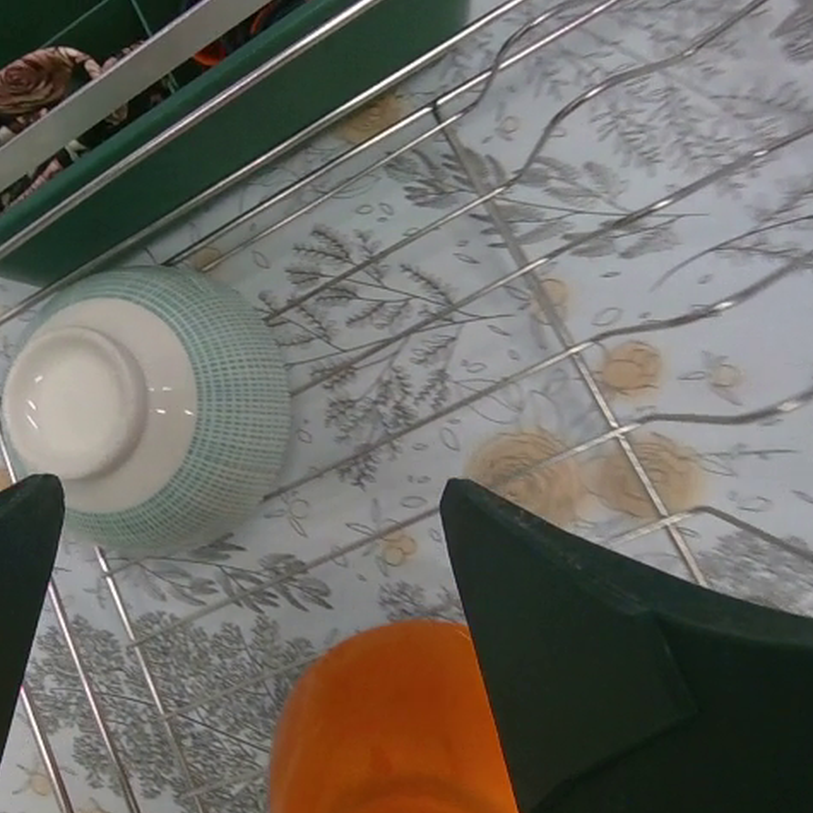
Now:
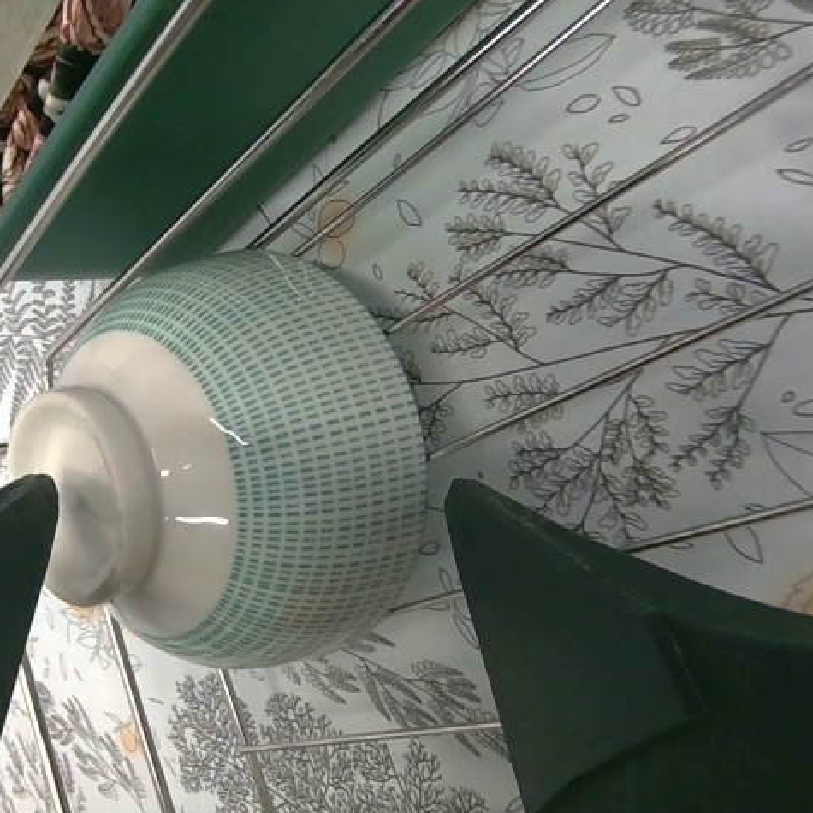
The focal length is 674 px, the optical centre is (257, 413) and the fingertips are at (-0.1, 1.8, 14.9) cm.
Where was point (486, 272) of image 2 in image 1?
[309, 297]
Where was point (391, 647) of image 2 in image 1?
[243, 552]
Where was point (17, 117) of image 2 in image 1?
out of view
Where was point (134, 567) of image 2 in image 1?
[129, 445]
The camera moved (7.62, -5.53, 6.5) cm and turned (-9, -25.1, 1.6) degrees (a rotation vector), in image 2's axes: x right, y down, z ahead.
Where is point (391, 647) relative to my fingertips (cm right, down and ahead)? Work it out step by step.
In image 1: (243, 552)
Lens distortion: small
With the camera's turn undone = (243, 552) rotated by (9, 25.1, -1.6) degrees = (556, 446)
Disparity in y = 446 - 647 = -201 px
Pixels from centre = 446 - 413 = 33 px
Depth = (focal length * move down - pixels from centre * move ahead) / disparity = (674 * (-5.53) - 33 * 6.5) / (-201) = (-3727.22 - 214.5) / (-201) = -3941.72 / (-201) = 19.6 cm
Right of the camera = (x - centre x) * depth / focal length = (391 - 257) * 19.6 / 674 = 3.9 cm
Down from the camera = (y - centre y) * depth / focal length = (647 - 413) * 19.6 / 674 = 6.8 cm
From the fingertips = (right, down, depth) - fingertips = (3.9, 6.8, 19.6) - (-0.1, 1.8, 14.9) = (4.0, 5.0, 4.7) cm
If I closed now, would that point be between the fingertips? no
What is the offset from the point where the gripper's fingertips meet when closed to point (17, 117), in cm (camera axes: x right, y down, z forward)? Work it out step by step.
In image 1: out of view, so can't triangulate
Depth ≈ 20.3 cm
Right of the camera = (x - centre x) * depth / focal length = (17 - 257) * 20.3 / 674 = -7.2 cm
Down from the camera = (y - centre y) * depth / focal length = (117 - 413) * 20.3 / 674 = -8.9 cm
From the fingertips = (right, down, depth) - fingertips = (-7.2, -8.9, 20.3) - (-0.1, 1.8, 14.9) = (-7.1, -10.7, 5.4) cm
If I closed now, would that point be between the fingertips? no
